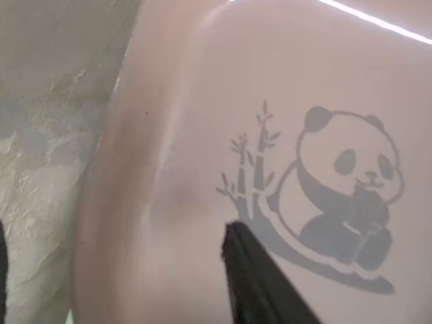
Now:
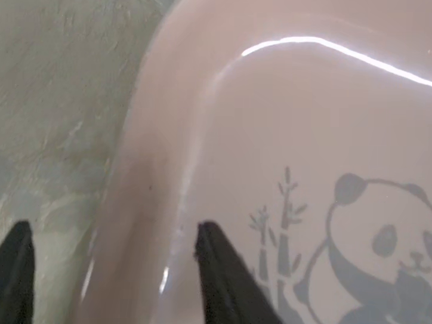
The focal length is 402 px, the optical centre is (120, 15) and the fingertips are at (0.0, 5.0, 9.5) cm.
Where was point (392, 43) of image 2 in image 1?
out of view
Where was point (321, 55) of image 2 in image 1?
[299, 3]
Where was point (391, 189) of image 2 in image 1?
[353, 119]
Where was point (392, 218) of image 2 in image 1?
[353, 144]
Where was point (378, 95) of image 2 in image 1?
[345, 38]
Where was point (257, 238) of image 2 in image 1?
[237, 159]
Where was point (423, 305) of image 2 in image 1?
[375, 213]
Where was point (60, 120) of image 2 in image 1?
[65, 67]
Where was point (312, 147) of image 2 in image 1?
[286, 82]
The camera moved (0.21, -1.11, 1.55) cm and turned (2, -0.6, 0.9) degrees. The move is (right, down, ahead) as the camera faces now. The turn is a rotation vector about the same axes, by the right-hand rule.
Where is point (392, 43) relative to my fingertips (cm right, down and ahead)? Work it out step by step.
Same point in image 1: out of view, so can't triangulate
Depth by eye ~ 12.9 cm
Right of the camera = (x - centre x) * depth / focal length = (392 - 120) * 12.9 / 402 = 8.7 cm
Down from the camera = (y - centre y) * depth / focal length = (43 - 15) * 12.9 / 402 = 0.9 cm
Offset = (right, down, depth) - fingertips = (8.7, 0.9, 12.9) - (0.0, 5.0, 9.5) = (8.7, -4.1, 3.4) cm
Between the fingers? no
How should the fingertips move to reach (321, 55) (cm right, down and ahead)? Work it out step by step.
Same point in image 1: (299, 3)
Lens distortion: small, but non-square pixels can throw off triangulation
Depth by eye ~ 13.1 cm
Right of the camera = (x - centre x) * depth / focal length = (321 - 120) * 13.1 / 402 = 6.5 cm
Down from the camera = (y - centre y) * depth / focal length = (55 - 15) * 13.1 / 402 = 1.3 cm
Offset = (right, down, depth) - fingertips = (6.5, 1.3, 13.1) - (0.0, 5.0, 9.5) = (6.5, -3.7, 3.6) cm
Between the fingers? no
